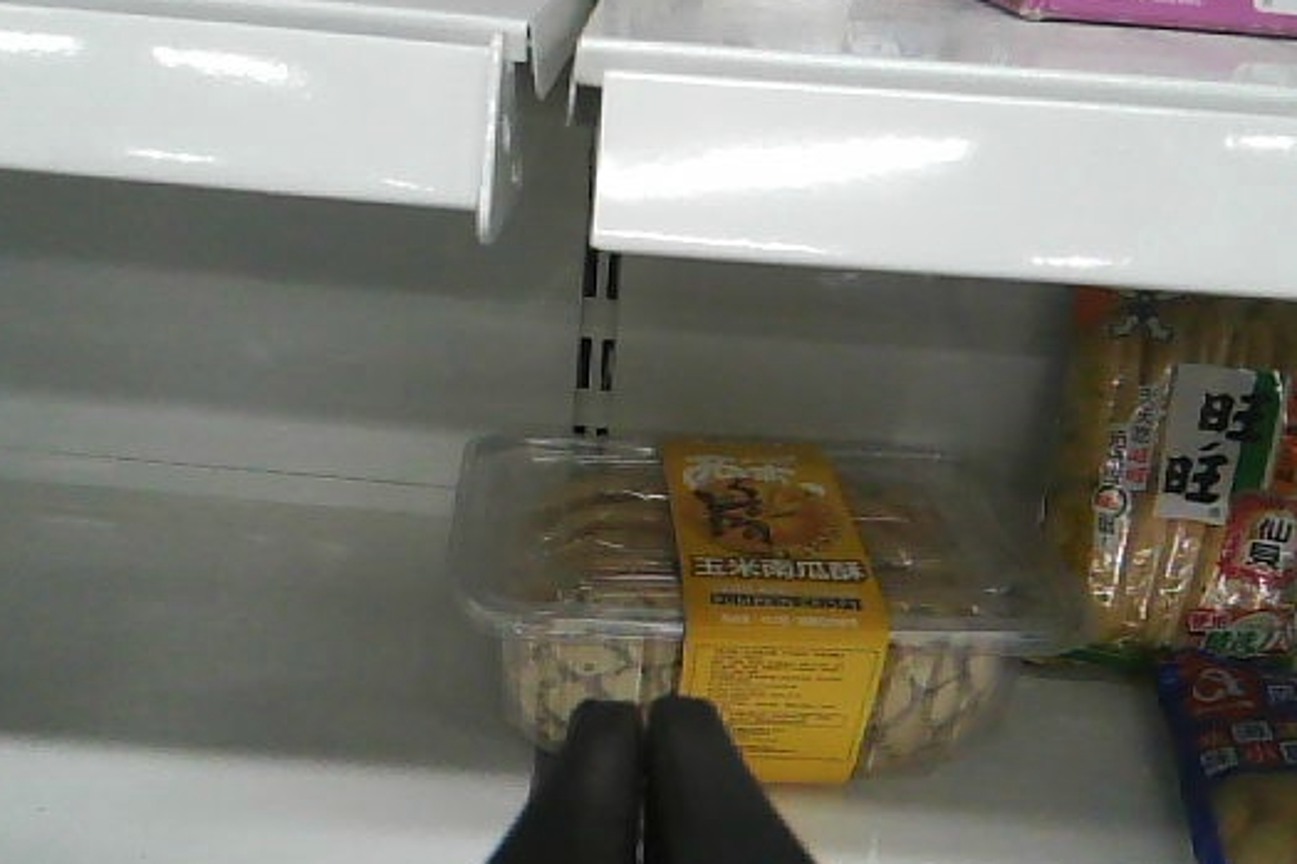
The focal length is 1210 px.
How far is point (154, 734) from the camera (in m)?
0.49
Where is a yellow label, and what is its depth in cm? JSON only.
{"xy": [753, 610], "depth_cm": 43.8}
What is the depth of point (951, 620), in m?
0.45
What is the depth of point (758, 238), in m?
0.20
